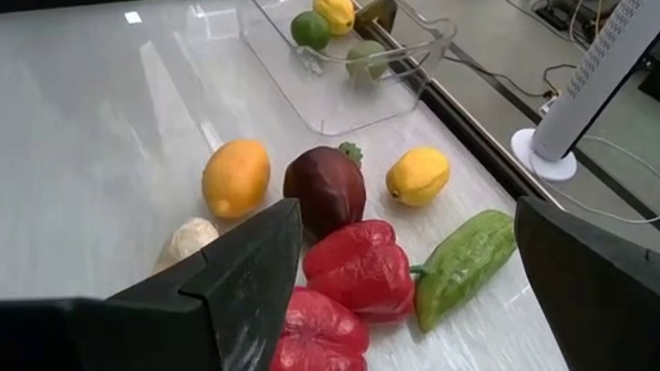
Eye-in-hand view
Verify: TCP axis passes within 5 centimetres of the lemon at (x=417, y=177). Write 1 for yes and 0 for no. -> 0
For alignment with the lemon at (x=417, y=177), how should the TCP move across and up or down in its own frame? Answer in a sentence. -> To center the lemon at (x=417, y=177) on the tool axis, the gripper moves 3.1 centimetres right and 10.1 centimetres down.
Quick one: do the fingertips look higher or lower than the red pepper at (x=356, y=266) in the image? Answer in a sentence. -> In the image, the fingertips appear higher than the red pepper at (x=356, y=266).
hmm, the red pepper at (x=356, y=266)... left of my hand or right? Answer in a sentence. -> Compared with the jaws, the red pepper at (x=356, y=266) is off to the left.
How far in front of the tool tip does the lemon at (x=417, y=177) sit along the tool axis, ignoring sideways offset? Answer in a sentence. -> To be level with the lemon at (x=417, y=177), the gripper must still advance 24.5 centimetres.
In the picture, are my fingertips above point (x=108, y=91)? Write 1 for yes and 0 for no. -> 0.
